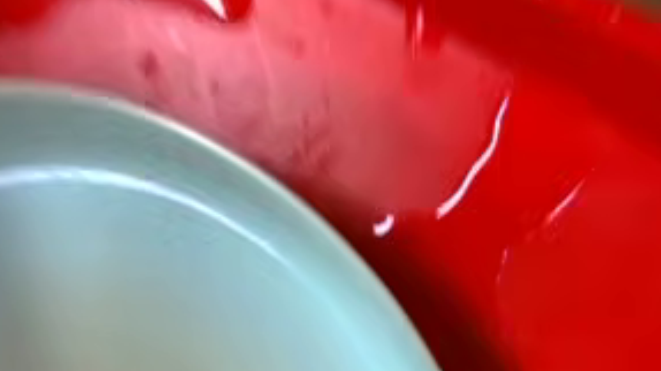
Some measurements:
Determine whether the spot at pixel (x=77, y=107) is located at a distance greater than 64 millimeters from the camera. yes
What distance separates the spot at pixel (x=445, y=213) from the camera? 133 millimeters
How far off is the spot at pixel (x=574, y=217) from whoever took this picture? 127 millimeters
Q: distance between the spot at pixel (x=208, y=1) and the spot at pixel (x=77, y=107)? 32 millimeters
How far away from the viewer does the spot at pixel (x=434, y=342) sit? 133 millimeters
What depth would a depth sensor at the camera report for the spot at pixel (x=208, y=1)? 150 millimeters
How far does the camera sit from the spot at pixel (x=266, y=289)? 140 millimeters
